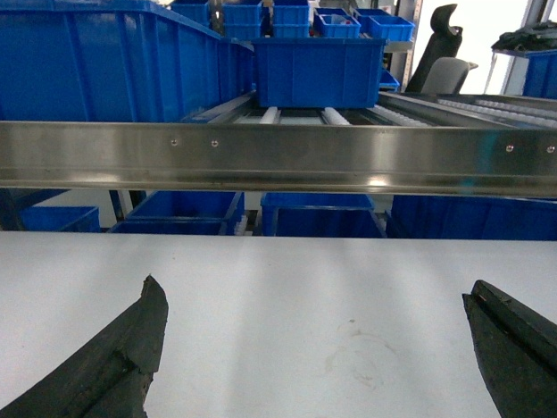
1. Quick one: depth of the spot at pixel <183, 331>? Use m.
About 0.418 m.
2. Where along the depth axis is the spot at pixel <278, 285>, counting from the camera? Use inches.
19.3 in from the camera.
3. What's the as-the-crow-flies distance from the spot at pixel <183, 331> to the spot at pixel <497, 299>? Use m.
My estimate is 0.388 m.
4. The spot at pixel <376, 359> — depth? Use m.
The depth is 0.380 m.
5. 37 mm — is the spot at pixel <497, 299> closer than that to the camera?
no
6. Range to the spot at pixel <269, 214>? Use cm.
Depth: 129.8 cm.
